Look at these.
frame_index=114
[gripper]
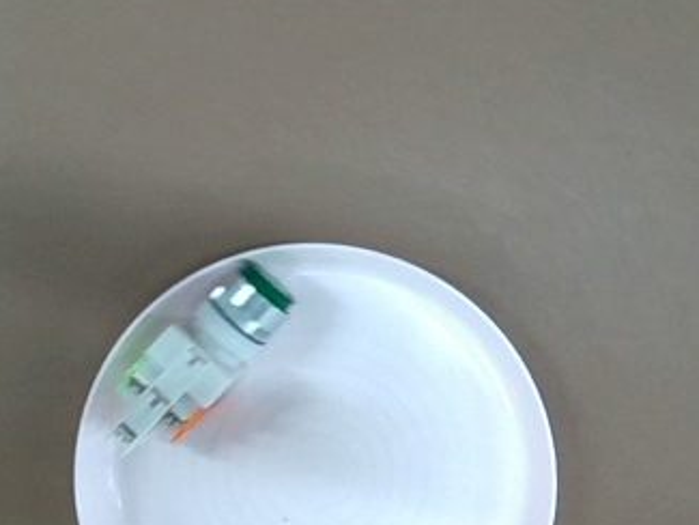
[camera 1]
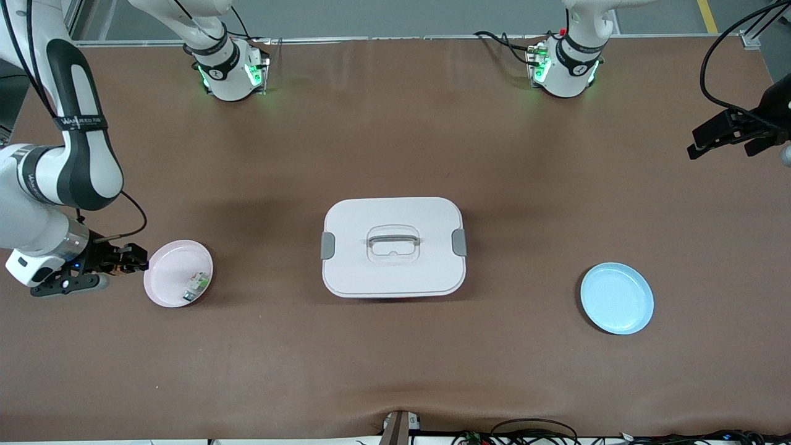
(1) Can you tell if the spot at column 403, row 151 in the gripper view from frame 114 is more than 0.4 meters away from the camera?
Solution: no
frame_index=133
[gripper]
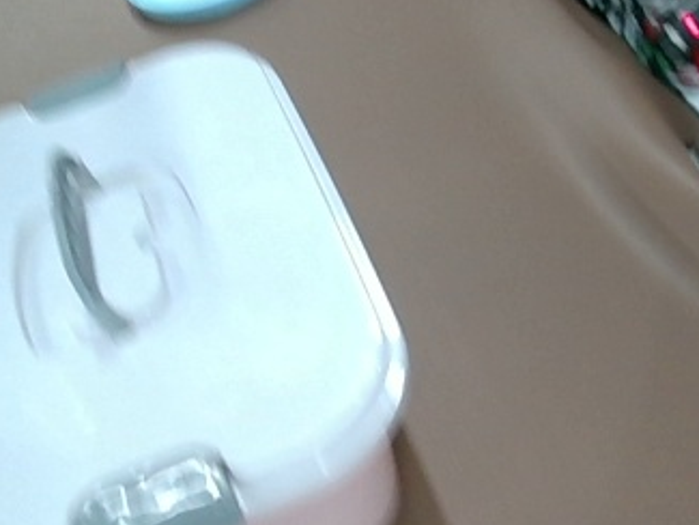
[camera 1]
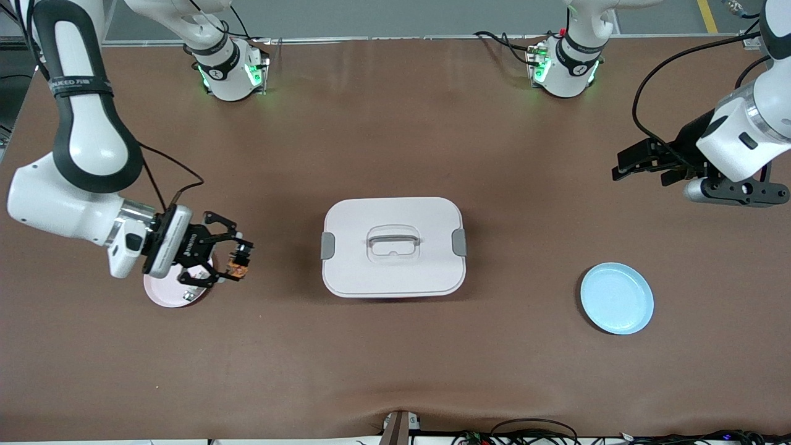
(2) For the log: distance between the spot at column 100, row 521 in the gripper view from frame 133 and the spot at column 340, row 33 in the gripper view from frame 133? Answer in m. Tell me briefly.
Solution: Estimated: 0.592 meters.
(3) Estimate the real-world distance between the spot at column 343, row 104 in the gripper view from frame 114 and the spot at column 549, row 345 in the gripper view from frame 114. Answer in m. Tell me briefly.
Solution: ~0.127 meters
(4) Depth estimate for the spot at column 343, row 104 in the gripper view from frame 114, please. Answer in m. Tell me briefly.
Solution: 0.335 meters or so.
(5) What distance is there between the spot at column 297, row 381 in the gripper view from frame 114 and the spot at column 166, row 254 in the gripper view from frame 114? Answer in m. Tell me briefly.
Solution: Best guess: 0.074 meters.
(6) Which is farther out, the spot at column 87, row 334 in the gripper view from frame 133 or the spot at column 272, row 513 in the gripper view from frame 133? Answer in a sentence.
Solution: That's the spot at column 87, row 334 in the gripper view from frame 133.
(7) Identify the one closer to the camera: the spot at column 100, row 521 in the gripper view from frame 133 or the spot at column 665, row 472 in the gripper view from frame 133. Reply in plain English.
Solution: Going with the spot at column 100, row 521 in the gripper view from frame 133.
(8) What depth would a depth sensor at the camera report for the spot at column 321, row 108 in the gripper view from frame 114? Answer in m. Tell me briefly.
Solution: Maybe 0.336 meters.
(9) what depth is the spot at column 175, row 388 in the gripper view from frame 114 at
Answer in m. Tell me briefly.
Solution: About 0.302 meters.
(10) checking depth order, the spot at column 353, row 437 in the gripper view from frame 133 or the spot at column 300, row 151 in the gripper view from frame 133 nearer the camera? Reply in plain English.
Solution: The spot at column 353, row 437 in the gripper view from frame 133, it seems.
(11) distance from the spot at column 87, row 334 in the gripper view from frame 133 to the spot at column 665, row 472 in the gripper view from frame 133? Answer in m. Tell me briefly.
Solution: Somewhere around 0.315 meters.
